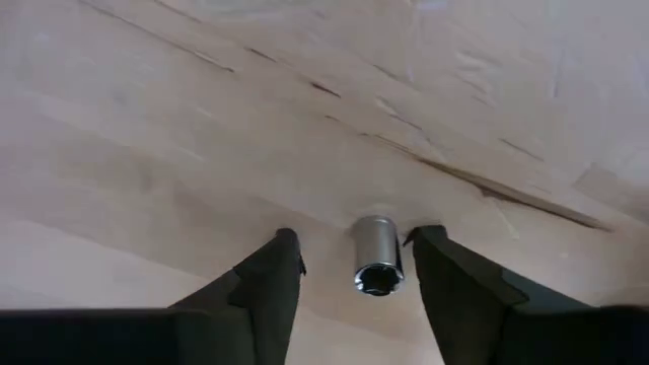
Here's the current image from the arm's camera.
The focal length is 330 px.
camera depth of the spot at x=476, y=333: 6.9 cm
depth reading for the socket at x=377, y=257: 8.9 cm
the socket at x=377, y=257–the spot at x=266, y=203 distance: 3.7 cm
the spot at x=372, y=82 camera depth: 8.0 cm
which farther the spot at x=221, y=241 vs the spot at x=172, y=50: the spot at x=221, y=241
